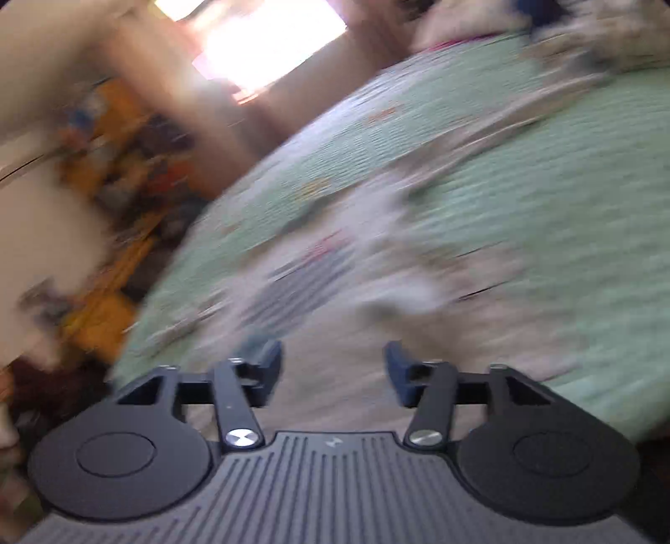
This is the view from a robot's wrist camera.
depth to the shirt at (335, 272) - 318 mm.
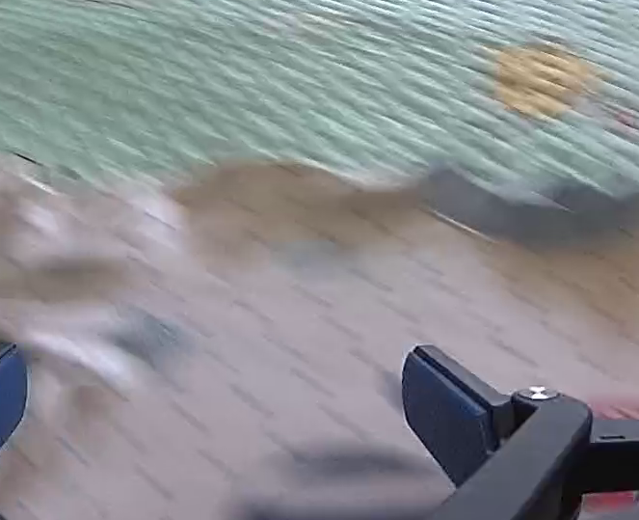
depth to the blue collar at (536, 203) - 322 mm.
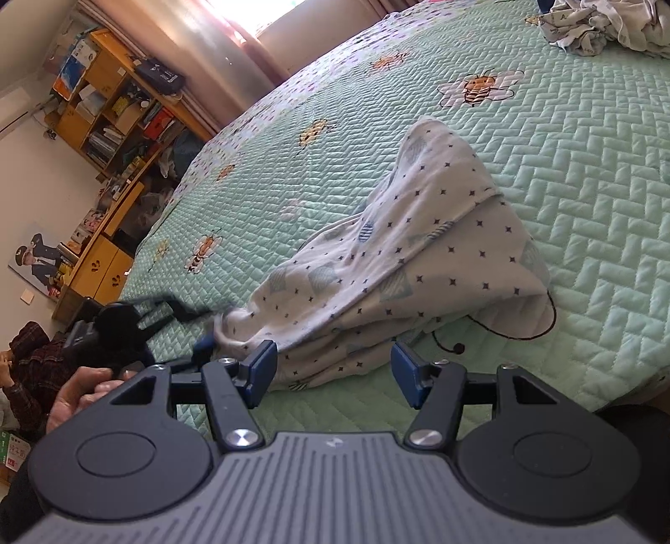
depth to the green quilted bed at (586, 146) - 202 mm.
